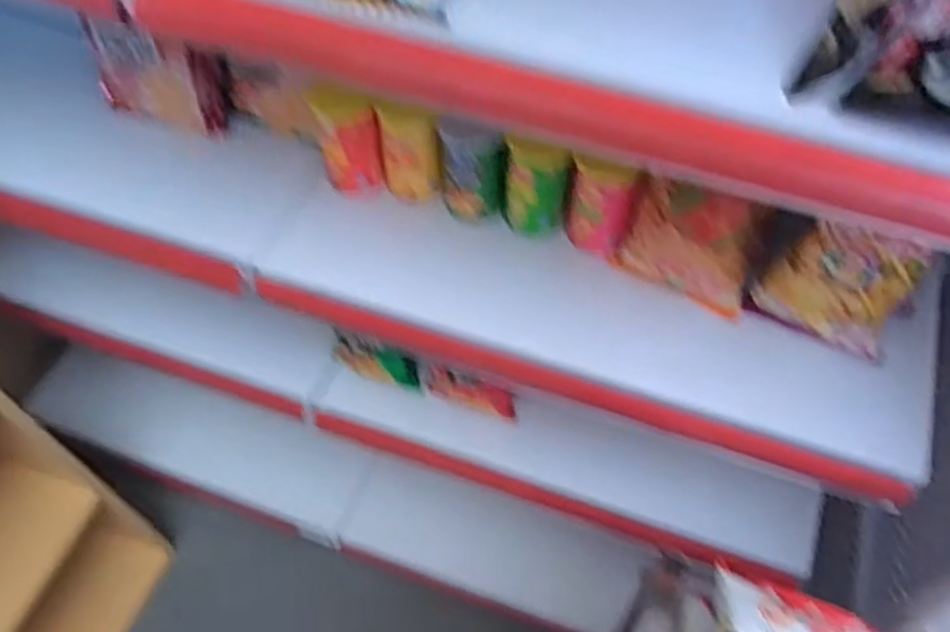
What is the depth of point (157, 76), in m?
0.847
